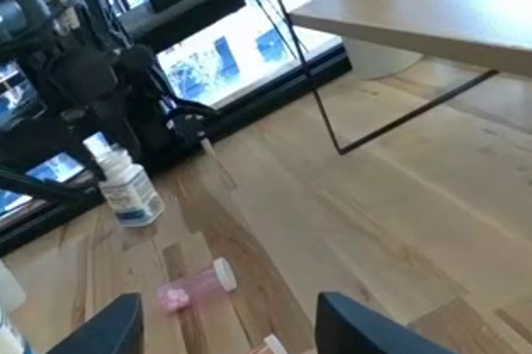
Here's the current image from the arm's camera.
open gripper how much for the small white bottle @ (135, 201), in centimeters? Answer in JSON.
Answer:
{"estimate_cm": 4.9}
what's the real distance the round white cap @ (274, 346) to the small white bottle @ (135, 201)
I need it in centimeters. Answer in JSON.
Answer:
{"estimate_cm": 28.6}
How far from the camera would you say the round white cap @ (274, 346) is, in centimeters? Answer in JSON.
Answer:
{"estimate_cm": 33.7}
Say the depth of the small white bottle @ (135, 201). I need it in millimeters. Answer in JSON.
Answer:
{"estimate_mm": 583}
